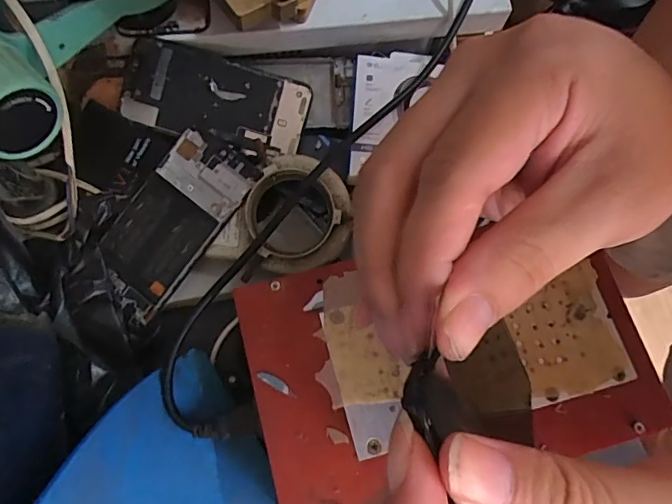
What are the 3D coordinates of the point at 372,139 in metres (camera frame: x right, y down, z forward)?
(0.029, -0.089, 0.384)

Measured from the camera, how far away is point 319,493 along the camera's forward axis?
0.944 feet

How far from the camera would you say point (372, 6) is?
39.8cm

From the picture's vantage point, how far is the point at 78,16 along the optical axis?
27.7 cm

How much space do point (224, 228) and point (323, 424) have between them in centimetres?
16.5

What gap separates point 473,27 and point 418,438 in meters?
0.39

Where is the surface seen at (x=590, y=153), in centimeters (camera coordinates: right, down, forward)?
(7.4, -2.9, 14.2)

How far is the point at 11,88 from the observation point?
22.3 centimetres

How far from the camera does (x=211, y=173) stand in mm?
370

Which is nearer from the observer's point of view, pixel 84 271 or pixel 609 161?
pixel 609 161

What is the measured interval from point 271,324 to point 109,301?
13.2 centimetres

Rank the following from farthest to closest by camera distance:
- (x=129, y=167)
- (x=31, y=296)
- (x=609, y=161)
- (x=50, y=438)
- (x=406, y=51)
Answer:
(x=406, y=51) → (x=129, y=167) → (x=31, y=296) → (x=50, y=438) → (x=609, y=161)

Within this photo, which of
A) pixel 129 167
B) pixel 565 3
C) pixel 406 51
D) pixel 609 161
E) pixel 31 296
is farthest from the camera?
pixel 565 3

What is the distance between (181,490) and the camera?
12.48 inches

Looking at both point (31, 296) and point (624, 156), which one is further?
point (31, 296)

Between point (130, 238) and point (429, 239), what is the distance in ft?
0.99

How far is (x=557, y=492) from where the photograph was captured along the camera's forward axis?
11.6 centimetres

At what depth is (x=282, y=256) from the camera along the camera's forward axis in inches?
14.30

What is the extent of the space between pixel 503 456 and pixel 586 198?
0.07 meters

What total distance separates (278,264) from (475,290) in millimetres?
249

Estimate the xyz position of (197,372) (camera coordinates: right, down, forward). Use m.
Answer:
(-0.102, 0.089, 0.352)

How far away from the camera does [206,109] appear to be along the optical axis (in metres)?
0.39

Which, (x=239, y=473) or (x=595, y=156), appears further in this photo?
(x=239, y=473)
